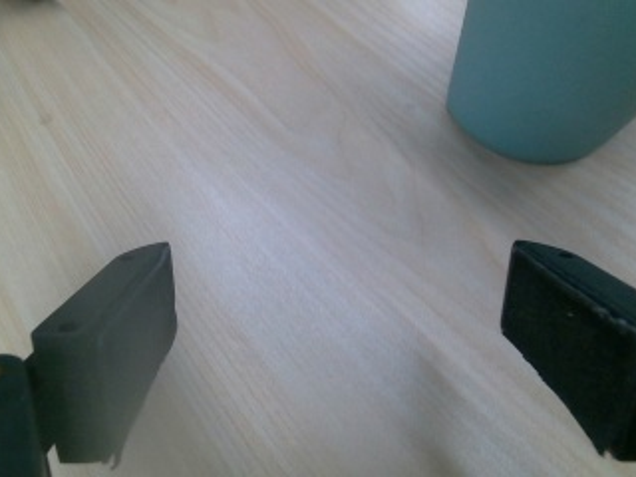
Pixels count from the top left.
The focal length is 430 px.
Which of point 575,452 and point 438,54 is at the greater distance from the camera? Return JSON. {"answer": "point 438,54"}
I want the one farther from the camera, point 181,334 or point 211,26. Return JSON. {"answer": "point 211,26"}
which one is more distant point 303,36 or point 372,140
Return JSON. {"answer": "point 303,36"}
